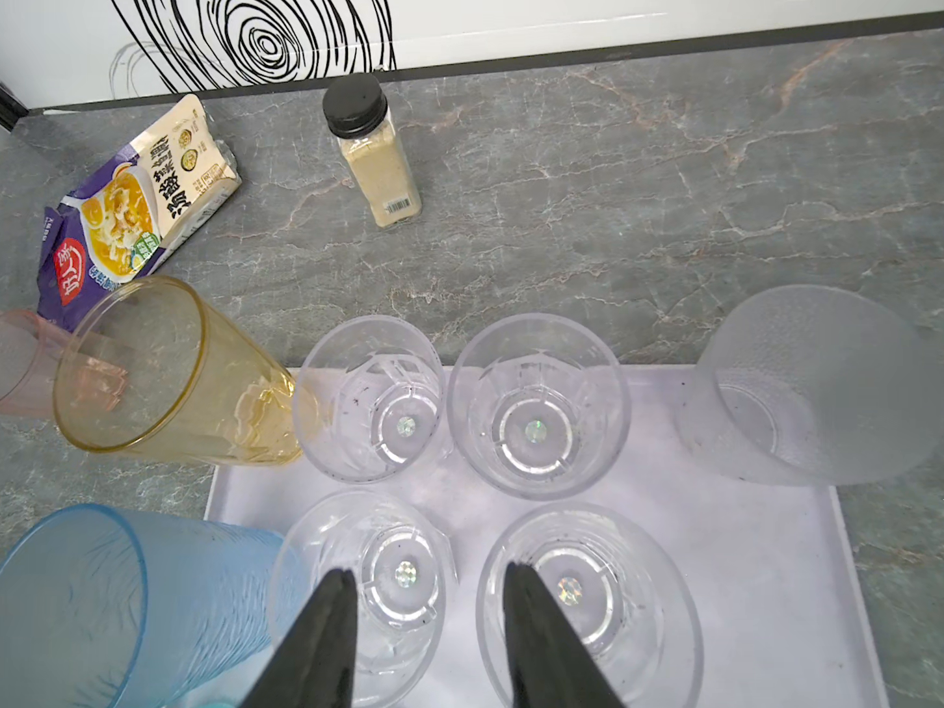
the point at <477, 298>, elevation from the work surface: 0 millimetres
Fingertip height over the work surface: 195 millimetres
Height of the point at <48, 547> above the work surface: 136 millimetres
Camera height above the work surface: 298 millimetres
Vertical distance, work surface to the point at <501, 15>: 17 millimetres
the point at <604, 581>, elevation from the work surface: 0 millimetres
